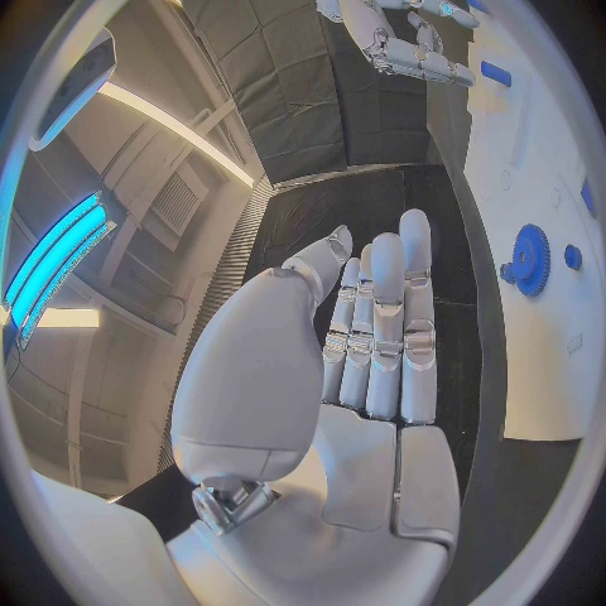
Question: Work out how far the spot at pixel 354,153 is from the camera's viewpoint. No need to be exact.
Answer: 98 cm

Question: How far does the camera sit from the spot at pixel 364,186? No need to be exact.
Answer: 98 cm

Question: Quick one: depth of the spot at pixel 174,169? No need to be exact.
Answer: 107 cm

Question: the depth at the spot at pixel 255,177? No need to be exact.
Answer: 165 cm

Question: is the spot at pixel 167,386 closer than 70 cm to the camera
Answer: no

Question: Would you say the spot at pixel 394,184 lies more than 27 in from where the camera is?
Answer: yes

